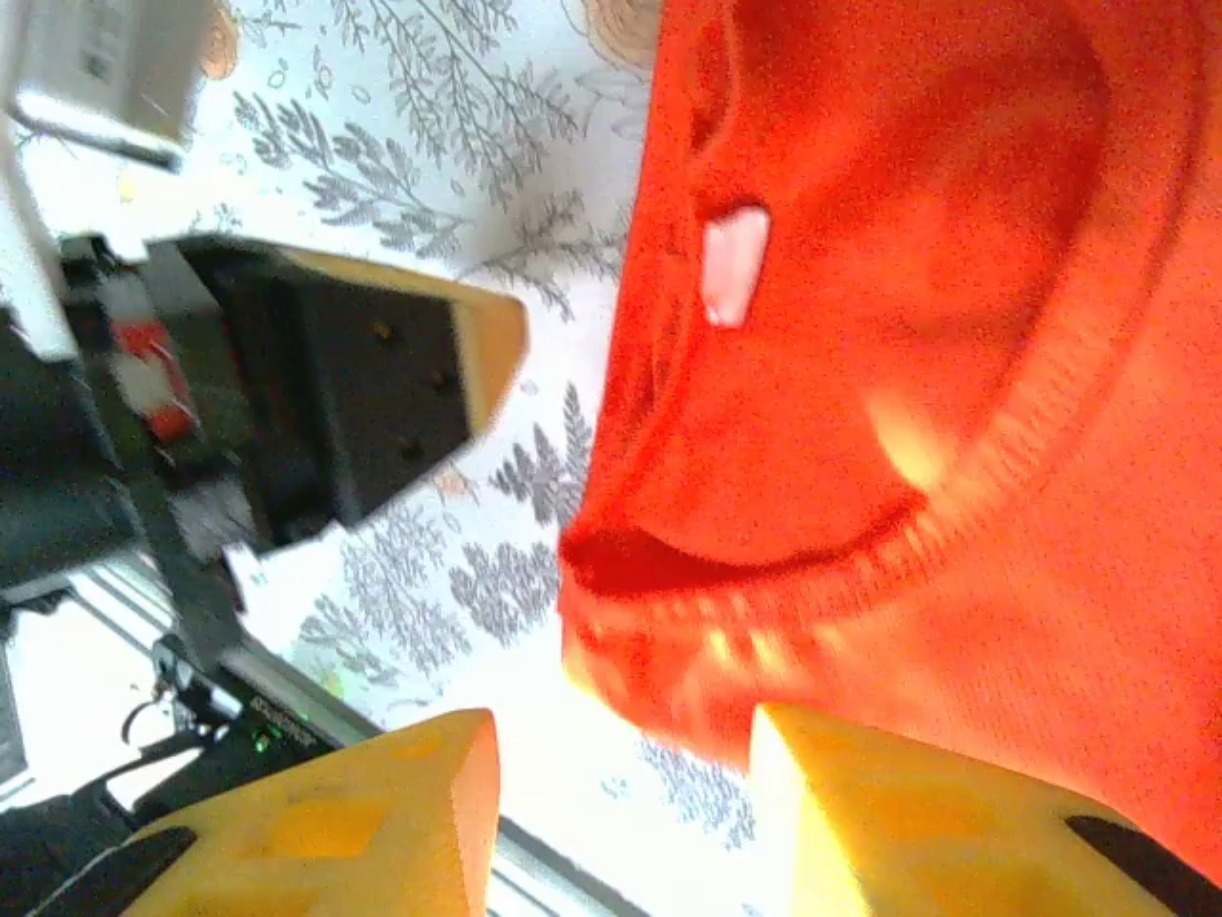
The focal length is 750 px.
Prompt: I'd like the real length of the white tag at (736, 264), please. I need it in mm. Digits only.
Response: 28

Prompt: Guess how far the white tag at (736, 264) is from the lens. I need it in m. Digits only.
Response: 0.176

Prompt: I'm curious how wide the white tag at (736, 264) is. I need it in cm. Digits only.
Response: 1.4

